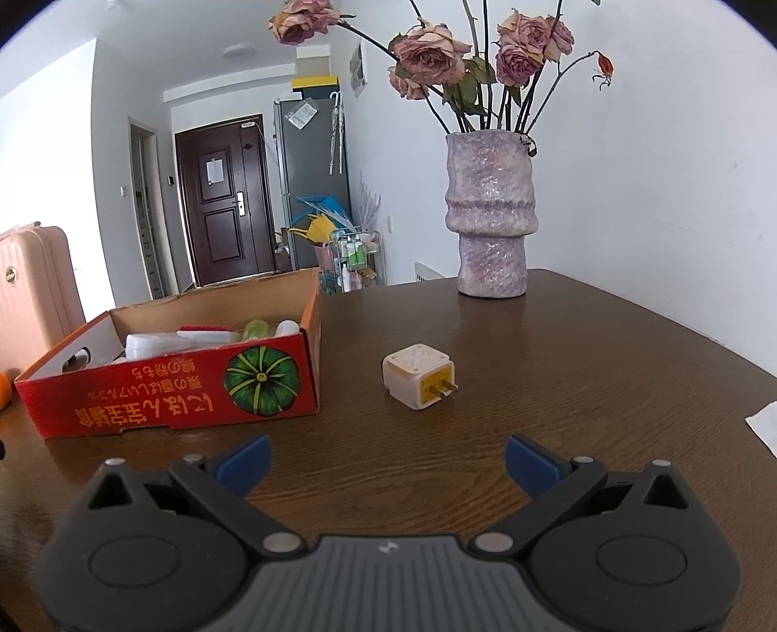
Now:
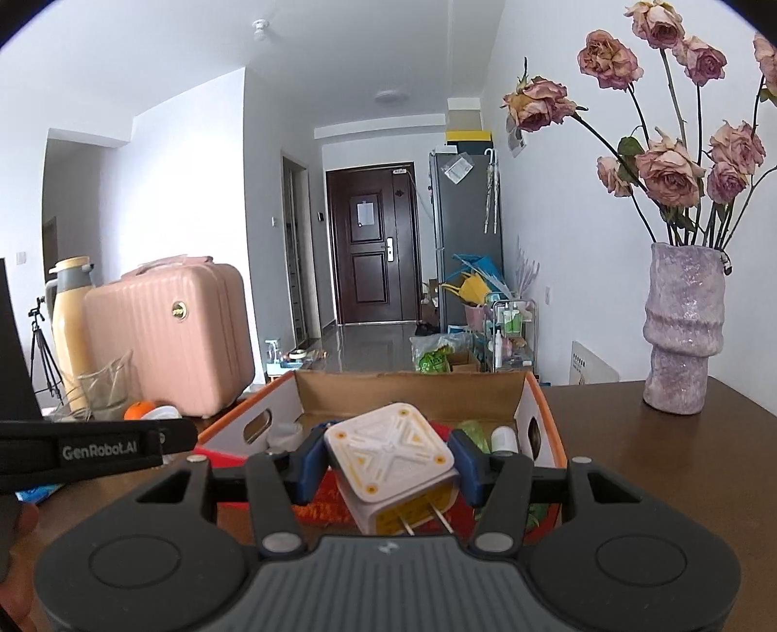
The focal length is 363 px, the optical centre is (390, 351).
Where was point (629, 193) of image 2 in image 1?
[423, 96]
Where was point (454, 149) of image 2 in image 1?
[299, 95]
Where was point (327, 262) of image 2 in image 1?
[180, 225]
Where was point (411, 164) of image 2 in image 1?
[259, 116]
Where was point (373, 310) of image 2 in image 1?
[229, 267]
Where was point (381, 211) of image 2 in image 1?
[231, 167]
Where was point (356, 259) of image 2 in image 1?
[208, 218]
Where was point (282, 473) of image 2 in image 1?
on the gripper
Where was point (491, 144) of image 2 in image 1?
[337, 87]
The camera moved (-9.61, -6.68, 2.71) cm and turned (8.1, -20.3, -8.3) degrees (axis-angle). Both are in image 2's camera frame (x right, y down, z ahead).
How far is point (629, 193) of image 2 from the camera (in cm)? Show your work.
Match in image 1: (423, 96)
Lens distortion: too large to triangulate
Depth by eye ≈ 41.5 cm
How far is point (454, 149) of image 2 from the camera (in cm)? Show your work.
Match in image 1: (299, 95)
Lens distortion: too large to triangulate
Depth by eye ≈ 263.4 cm
